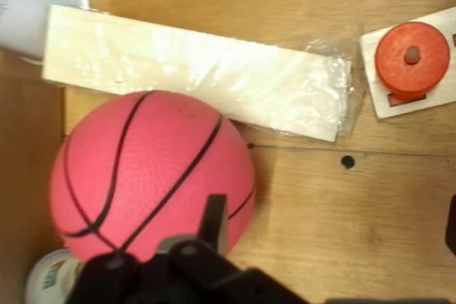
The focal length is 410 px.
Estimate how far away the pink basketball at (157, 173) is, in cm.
21.3
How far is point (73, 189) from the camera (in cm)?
20.0
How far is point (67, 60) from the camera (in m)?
0.293
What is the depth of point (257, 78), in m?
0.262
